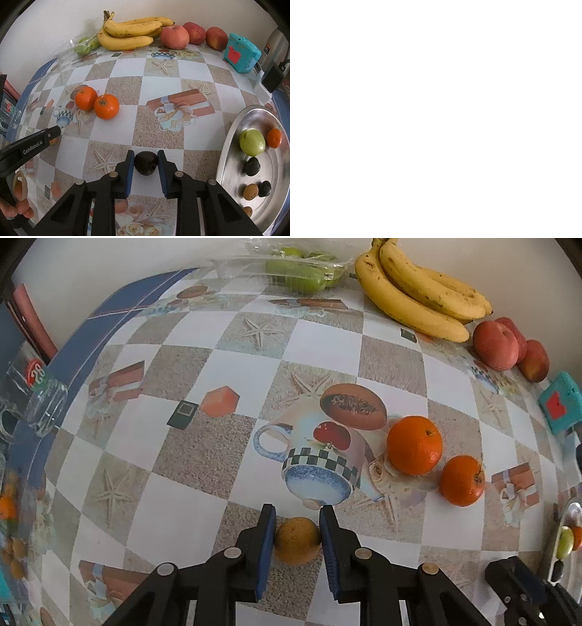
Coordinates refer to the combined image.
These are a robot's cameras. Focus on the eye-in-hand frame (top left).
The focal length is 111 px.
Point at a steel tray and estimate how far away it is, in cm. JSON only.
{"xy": [228, 145], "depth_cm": 9.4}
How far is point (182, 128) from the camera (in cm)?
14.2
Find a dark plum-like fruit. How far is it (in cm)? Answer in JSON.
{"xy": [146, 163], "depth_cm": 11.0}
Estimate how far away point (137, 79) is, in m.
0.186
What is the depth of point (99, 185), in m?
0.065
